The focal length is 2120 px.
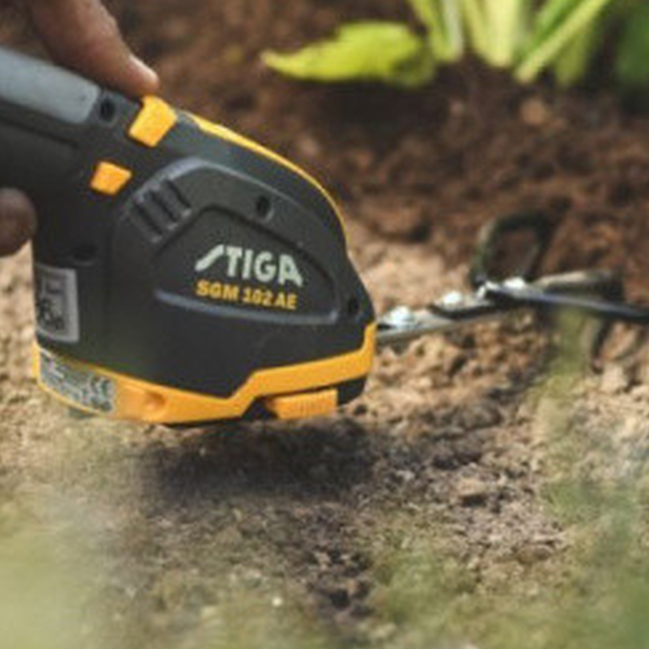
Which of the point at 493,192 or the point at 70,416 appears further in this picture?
the point at 493,192

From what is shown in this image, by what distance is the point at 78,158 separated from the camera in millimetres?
2248

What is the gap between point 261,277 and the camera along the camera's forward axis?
238 cm

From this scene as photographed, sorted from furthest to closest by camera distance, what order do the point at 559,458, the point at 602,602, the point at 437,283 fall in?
the point at 437,283
the point at 559,458
the point at 602,602

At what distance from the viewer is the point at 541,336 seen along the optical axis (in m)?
2.83

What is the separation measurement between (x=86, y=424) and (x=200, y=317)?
11.4 inches

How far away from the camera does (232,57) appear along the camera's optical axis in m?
3.42

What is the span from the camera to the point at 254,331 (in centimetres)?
238

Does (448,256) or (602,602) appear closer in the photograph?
(602,602)

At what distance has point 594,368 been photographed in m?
2.80

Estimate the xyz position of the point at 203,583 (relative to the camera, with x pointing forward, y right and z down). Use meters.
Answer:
(2.16, -0.12, 0.26)

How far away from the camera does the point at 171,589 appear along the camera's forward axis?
213 cm

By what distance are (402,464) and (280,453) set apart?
15 centimetres

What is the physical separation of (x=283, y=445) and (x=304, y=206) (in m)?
0.31

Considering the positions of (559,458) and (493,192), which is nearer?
(559,458)

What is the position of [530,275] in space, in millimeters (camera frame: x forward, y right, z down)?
(2939, 285, -68)

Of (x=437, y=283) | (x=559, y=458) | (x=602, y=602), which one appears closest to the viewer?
(x=602, y=602)

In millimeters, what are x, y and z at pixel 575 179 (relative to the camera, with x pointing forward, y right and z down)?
(3084, 365, -210)

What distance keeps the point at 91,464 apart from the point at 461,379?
0.56m

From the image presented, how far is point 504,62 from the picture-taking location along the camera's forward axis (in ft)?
10.9

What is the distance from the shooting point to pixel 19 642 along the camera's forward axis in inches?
63.5

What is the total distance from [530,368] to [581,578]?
0.61 meters

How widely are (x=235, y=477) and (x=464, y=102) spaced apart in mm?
1005
